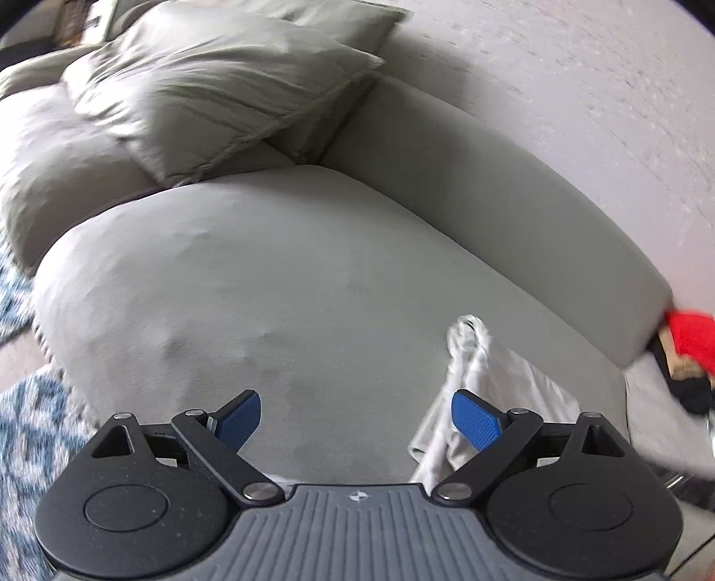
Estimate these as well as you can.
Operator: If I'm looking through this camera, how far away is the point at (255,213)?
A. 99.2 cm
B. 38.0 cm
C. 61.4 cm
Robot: B. 38.0 cm
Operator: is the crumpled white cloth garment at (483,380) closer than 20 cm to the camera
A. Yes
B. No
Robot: B. No
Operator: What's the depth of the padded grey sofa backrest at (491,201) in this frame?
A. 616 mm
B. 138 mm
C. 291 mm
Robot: A. 616 mm
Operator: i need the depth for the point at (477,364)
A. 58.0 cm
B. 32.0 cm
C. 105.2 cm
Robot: B. 32.0 cm
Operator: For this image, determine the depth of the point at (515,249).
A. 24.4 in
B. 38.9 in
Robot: A. 24.4 in
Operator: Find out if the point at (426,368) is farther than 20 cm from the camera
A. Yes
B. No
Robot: A. Yes
